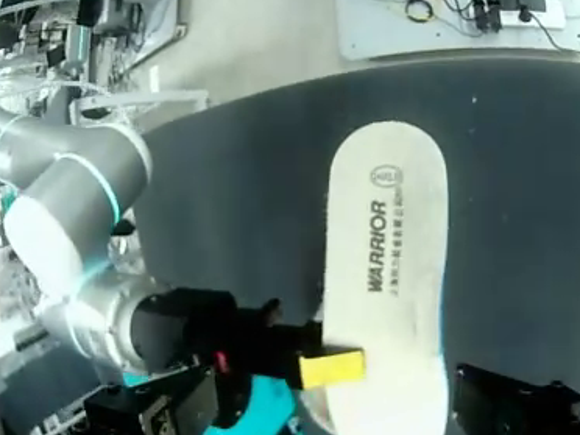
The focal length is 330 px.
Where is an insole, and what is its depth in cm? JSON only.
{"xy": [389, 279], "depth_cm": 18.2}
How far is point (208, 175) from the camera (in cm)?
46.1
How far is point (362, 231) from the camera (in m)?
0.182
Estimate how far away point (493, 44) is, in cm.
69.3
